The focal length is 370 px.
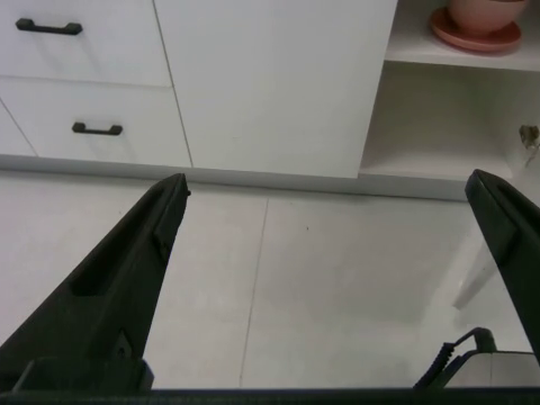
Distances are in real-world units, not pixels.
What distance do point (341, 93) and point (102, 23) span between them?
408 mm

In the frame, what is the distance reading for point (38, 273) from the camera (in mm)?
795

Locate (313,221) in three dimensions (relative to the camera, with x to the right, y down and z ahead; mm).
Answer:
(105, 45, 866)

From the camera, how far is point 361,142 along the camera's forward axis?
2.354 feet

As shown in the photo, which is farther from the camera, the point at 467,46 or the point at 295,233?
the point at 295,233

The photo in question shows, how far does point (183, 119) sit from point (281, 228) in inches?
12.47

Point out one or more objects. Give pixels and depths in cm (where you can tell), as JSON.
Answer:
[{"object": "pink bowl", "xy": [484, 9]}, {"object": "pink plate", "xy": [474, 33], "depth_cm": 63.8}]

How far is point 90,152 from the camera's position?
33.36 inches

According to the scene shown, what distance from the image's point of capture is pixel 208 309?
2.412ft

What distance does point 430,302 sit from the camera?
2.384 feet

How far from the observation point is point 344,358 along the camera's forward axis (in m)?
0.66

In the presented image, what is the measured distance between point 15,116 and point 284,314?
2.232 feet

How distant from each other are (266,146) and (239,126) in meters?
0.07

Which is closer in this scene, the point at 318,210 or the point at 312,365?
the point at 312,365

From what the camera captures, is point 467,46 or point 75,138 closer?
point 467,46

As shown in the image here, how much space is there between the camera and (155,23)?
61.0cm

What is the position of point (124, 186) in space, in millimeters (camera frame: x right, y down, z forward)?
(-352, -39, 941)

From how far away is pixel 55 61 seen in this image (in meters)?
0.69
